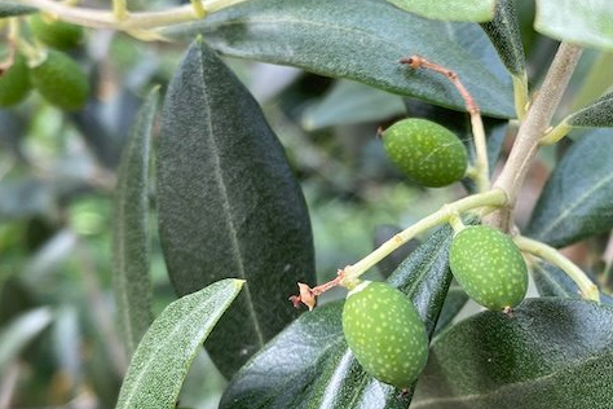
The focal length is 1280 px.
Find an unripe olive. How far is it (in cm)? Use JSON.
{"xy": [386, 333], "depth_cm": 15.7}
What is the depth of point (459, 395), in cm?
19.2
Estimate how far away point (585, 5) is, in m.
0.134
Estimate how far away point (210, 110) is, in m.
0.202
